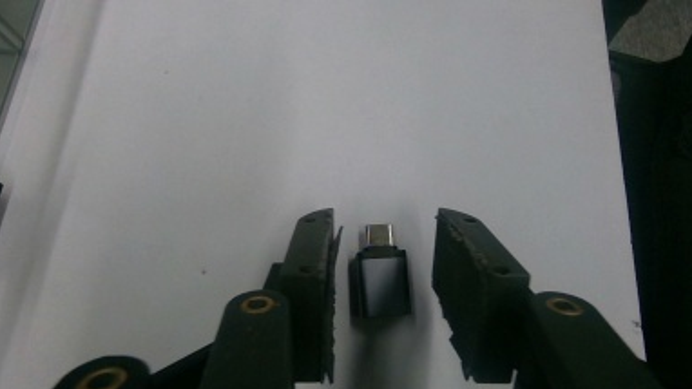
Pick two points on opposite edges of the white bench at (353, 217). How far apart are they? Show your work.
Physical size: about 19.1 cm
Endpoints: (4, 217), (625, 217)
Size in pixels = 625 - 4 = 621 px
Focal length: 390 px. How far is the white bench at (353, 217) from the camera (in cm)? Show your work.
Distance from the camera = focal length * physical size / size in pixels = 390 * 19.1 / 621 = 12.0 cm
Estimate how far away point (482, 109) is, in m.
0.134
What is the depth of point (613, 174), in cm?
13.2
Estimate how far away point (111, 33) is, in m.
0.130
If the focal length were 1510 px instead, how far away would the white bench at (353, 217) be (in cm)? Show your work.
Distance from the camera = focal length * physical size / size in pixels = 1510 * 19.1 / 621 = 46.4 cm
